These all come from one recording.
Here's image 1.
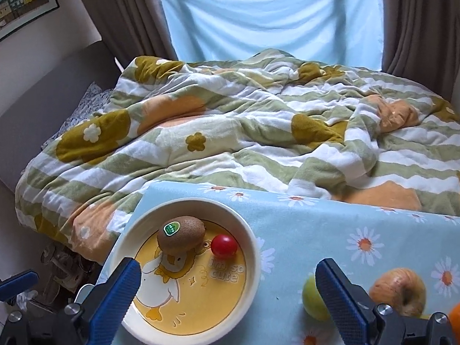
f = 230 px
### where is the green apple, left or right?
Right.

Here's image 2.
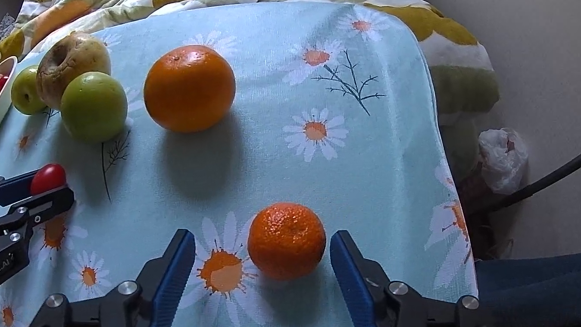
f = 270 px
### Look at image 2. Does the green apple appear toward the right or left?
Left.

